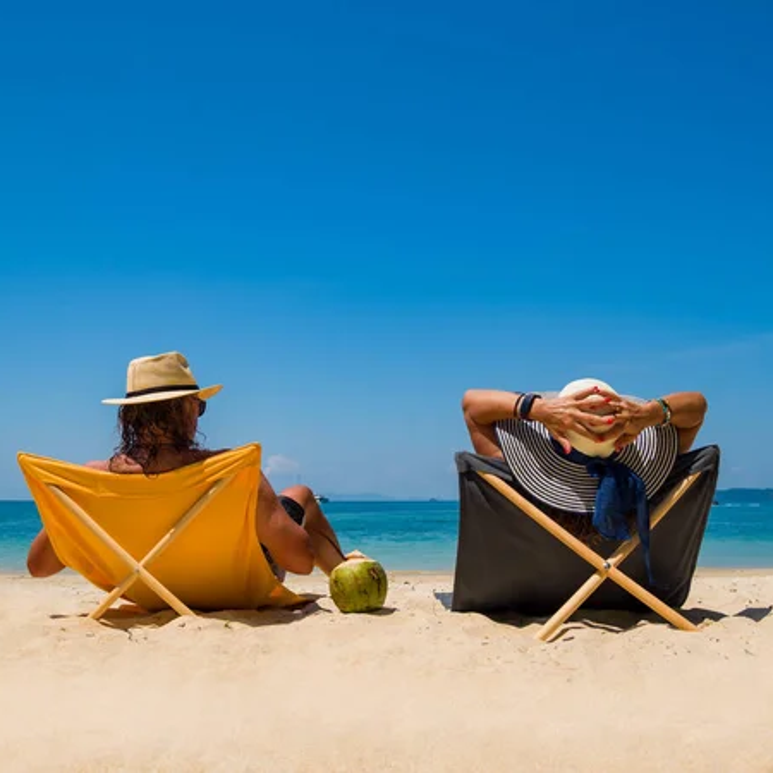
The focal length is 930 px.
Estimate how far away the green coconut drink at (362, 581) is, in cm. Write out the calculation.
Opposite edges: (328, 584), (388, 584)
Physical span ~ 28.2 cm
Span in the image = 388 - 328 = 60 px
Distance = focal length * physical span / span in the image = 930 * 28.2 / 60 = 437.1 cm
